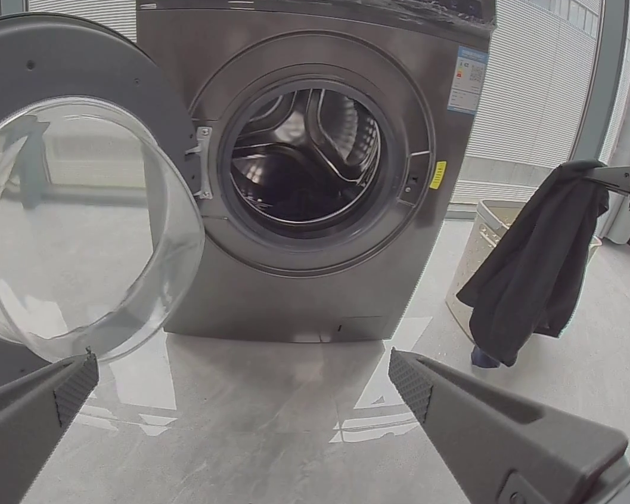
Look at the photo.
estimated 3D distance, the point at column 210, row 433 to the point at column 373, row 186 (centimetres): 58.6
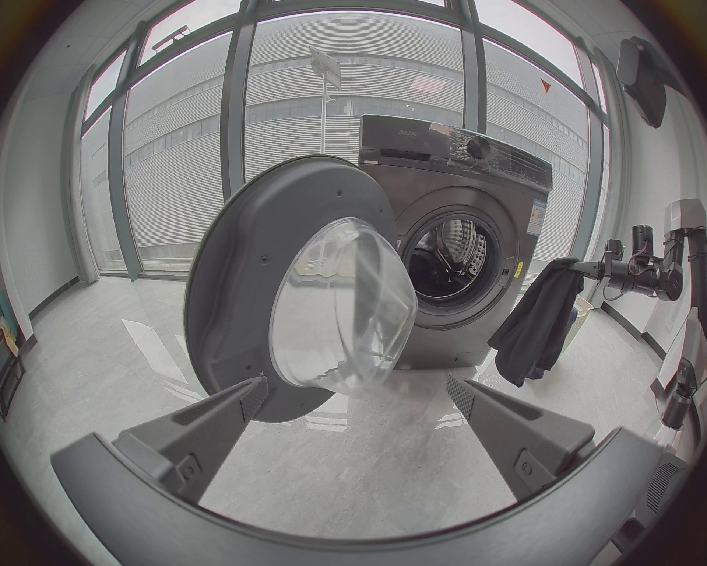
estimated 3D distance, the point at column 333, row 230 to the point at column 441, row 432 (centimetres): 69.1
